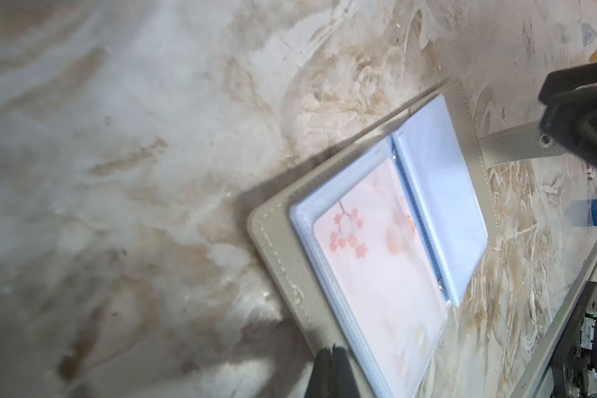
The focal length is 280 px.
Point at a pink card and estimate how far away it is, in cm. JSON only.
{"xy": [367, 235], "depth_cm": 10.8}
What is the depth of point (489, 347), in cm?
19.4
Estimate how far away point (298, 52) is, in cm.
10.6
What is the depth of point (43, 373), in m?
0.061
